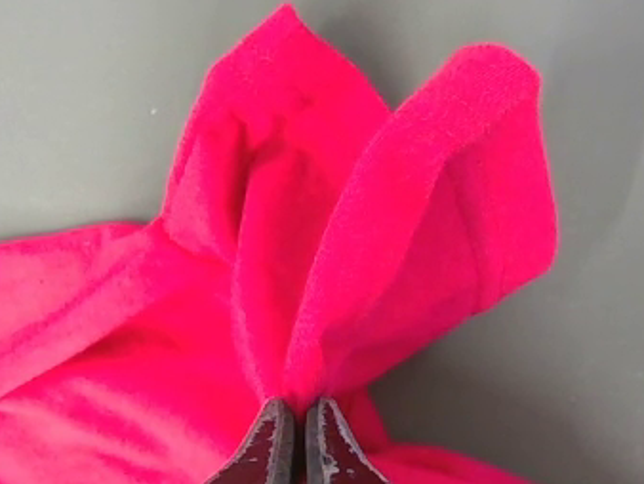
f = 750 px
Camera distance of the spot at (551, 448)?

Around 19.9 centimeters.

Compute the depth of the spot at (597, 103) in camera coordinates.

It's 19.0 centimeters away.

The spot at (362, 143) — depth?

Its depth is about 18.8 centimeters.

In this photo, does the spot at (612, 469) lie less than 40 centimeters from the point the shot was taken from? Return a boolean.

True

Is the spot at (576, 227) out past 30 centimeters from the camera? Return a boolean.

False

